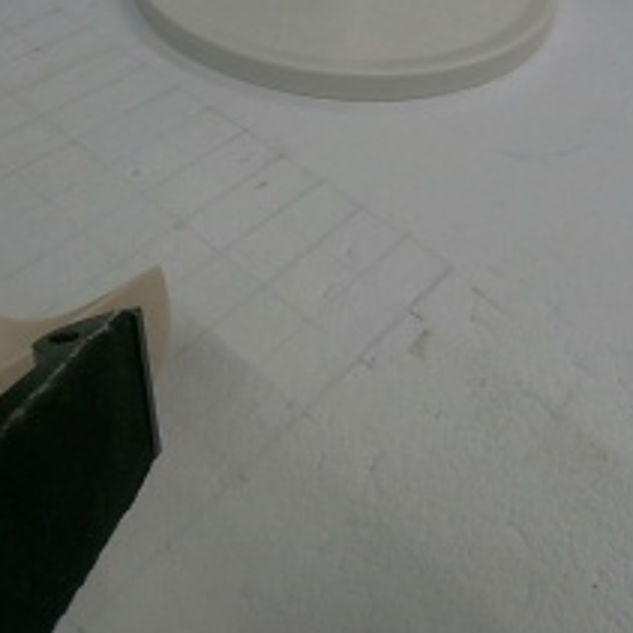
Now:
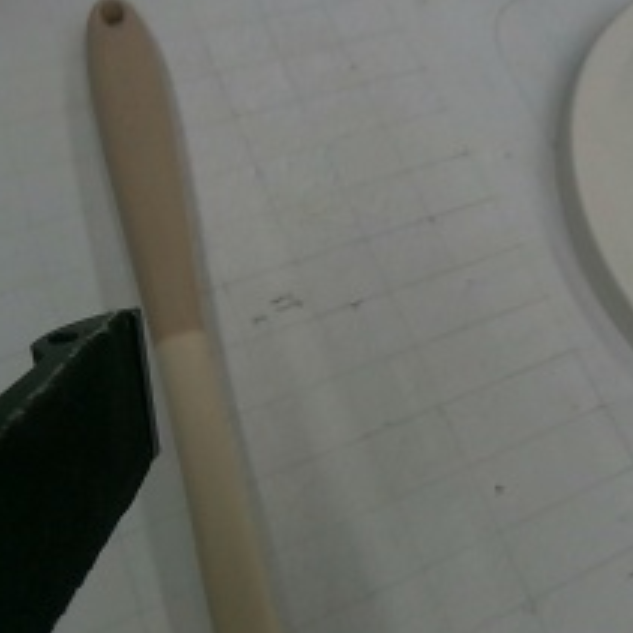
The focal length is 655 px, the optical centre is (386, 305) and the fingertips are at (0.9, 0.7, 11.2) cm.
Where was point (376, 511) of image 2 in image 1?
[32, 209]
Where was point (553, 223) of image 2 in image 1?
[140, 29]
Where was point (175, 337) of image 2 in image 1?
out of view
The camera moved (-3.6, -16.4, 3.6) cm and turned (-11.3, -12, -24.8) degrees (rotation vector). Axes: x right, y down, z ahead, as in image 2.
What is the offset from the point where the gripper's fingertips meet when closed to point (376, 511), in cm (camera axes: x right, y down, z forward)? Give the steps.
Match in image 1: (32, 209)
Lens distortion: small
Corrected for the turn = (32, 209) rotated by (11.3, 12, 24.8) degrees = (269, -25)
Parallax in y = -25 - 511 = -536 px
Pixels from centre = -25 - 305 = -330 px
Depth = (focal length * move down - pixels from centre * move ahead) / parallax = (655 * (-16.4) - (-330) * 3.6) / (-536) = (-10742 - (-1188)) / (-536) = -9554 / (-536) = 17.8 cm
Right of the camera = (x - centre x) * depth / focal length = (376 - 386) * 17.8 / 655 = -0.3 cm
Down from the camera = (y - centre y) * depth / focal length = (511 - 305) * 17.8 / 655 = 5.6 cm
From the fingertips = (right, down, depth) - fingertips = (-0.3, 5.6, 17.8) - (0.9, 0.7, 11.2) = (-1.2, 4.9, 6.6) cm
Would closing now pinch that exact spot? no
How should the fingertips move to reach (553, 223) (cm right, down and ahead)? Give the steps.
Match in image 1: (140, 29)
Lens distortion: small
Corrected for the turn = (140, 29) rotated by (11.3, 12, 24.8) degrees = (439, -180)
Parallax in y = -180 - 223 = -403 px
Pixels from centre = -180 - 305 = -485 px
Depth = (focal length * move down - pixels from centre * move ahead) / parallax = (655 * (-16.4) - (-485) * 3.6) / (-403) = (-10742 - (-1746)) / (-403) = -8996 / (-403) = 22.3 cm
Right of the camera = (x - centre x) * depth / focal length = (553 - 386) * 22.3 / 655 = 5.7 cm
Down from the camera = (y - centre y) * depth / focal length = (223 - 305) * 22.3 / 655 = -2.8 cm
From the fingertips = (right, down, depth) - fingertips = (5.7, -2.8, 22.3) - (0.9, 0.7, 11.2) = (4.8, -3.5, 11.1) cm
Would closing now pinch that exact spot? no
